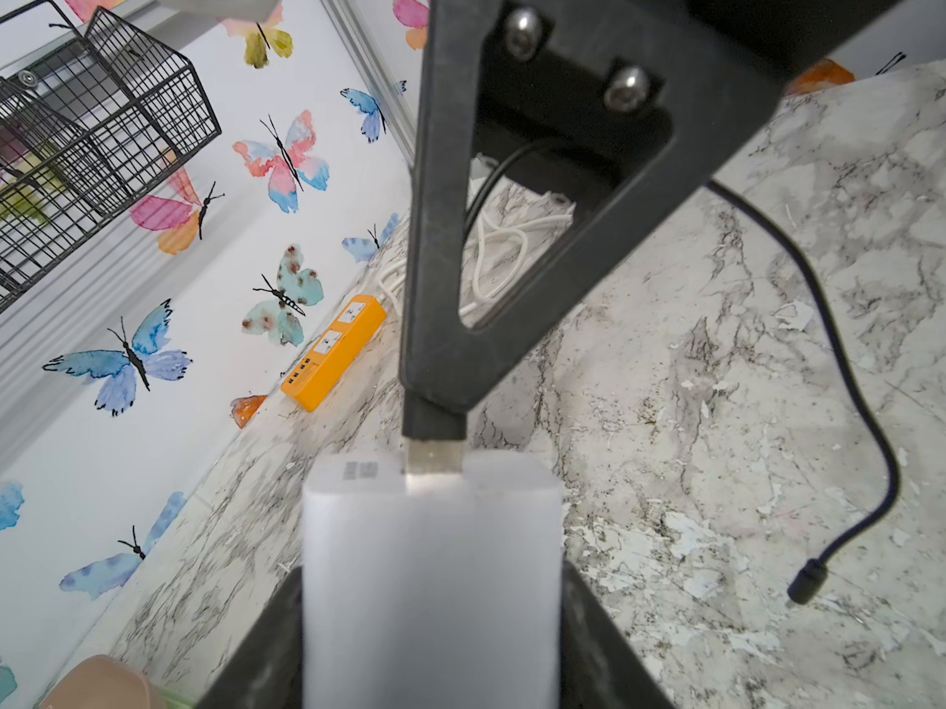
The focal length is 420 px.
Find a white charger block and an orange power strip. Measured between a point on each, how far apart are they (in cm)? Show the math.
White charger block: at (433, 557), depth ≈ 7.0 cm
Orange power strip: at (309, 384), depth ≈ 49.2 cm
Difference in the image plane ≈ 13.3 cm
Depth difference = 49.2 - 7.0 = 42.2 cm
Total distance = √(difference in the image plane² + depth difference²) = √(13.3² + 42.2²) = 44.2 cm
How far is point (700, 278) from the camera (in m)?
0.35
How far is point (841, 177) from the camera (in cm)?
34.6
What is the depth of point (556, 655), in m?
0.07
